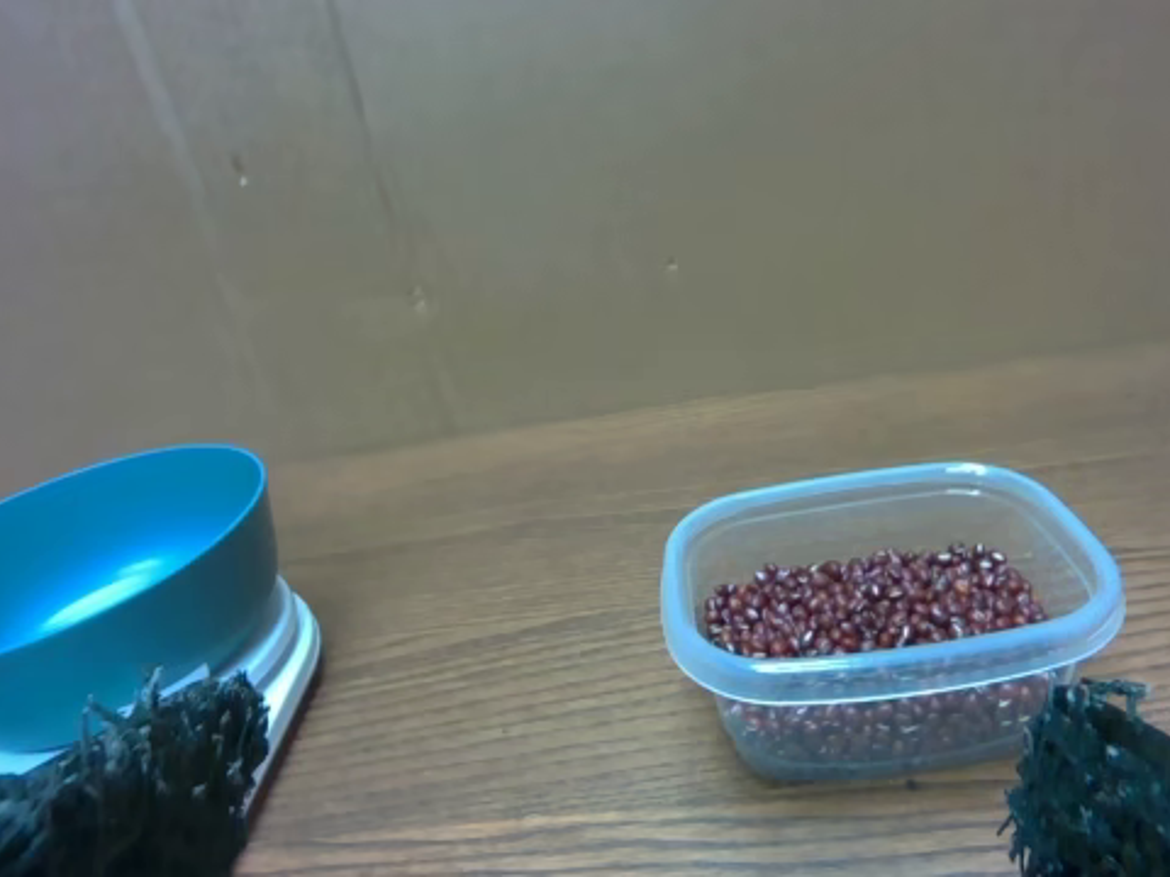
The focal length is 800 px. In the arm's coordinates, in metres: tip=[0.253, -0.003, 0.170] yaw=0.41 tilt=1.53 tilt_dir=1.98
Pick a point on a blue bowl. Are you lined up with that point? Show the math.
Blue bowl: at (98, 581)
Where the gripper would land if lowered straight down: below the picture
Offset right in the picture ≈ -0.315 m
Offset up in the picture ≈ 0.263 m
Picture right, in the arm's axes = (cos(yaw), sin(yaw)) = (cos(0.41), sin(0.41)) = (0.917, 0.399)
Picture up, in the arm's axes = (-sin(yaw), cos(yaw)) = (-0.399, 0.917)
Move = offset right * picture right + offset up * picture up = -0.315 * (0.917, 0.399) + 0.263 * (-0.399, 0.917) = (-0.394, 0.115) m
Target = tip + move = (0.253, -0.003) + (-0.394, 0.115) = (-0.141, 0.112) m
Distance to move = sqrt((-0.394)^2 + 0.115^2) = 0.410 m
Lined up (within 0.02 m)? 0.410 >= 0.02, so no
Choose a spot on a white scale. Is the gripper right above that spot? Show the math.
White scale: at (281, 656)
Where the gripper would land if lowered straight down: below the picture
Offset right in the picture ≈ -0.200 m
Offset up in the picture ≈ 0.215 m
Picture right, in the arm's axes = (cos(yaw), sin(yaw)) = (cos(0.41), sin(0.41)) = (0.917, 0.399)
Picture up, in the arm's axes = (-sin(yaw), cos(yaw)) = (-0.399, 0.917)
Move = offset right * picture right + offset up * picture up = -0.200 * (0.917, 0.399) + 0.215 * (-0.399, 0.917) = (-0.269, 0.117) m
Target = tip + move = (0.253, -0.003) + (-0.269, 0.117) = (-0.016, 0.114) m
Distance to move = sqrt((-0.269)^2 + 0.117^2) = 0.293 m
Lined up (within 0.02 m)? 0.293 >= 0.02, so no
